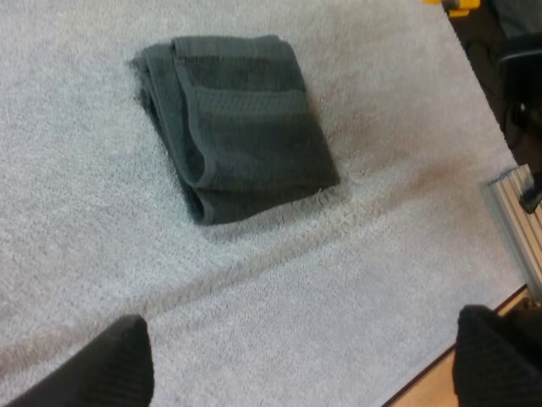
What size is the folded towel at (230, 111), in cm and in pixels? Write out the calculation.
Physical span ≈ 15.9 cm
Edges: (203, 36), (265, 209)
Apparent span = sqrt((265 - 203)^2 + (209 - 36)^2) = 184 px
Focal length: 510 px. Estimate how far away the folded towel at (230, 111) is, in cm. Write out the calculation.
Distance from the camera = focal length * physical span / apparent span = 510 * 15.9 / 184 = 44.1 cm
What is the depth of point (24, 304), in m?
0.330
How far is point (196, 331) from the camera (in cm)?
38.6
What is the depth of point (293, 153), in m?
0.468
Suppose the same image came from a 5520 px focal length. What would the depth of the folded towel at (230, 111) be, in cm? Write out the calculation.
Distance from the camera = focal length * physical span / apparent span = 5520 * 15.9 / 184 = 477.0 cm
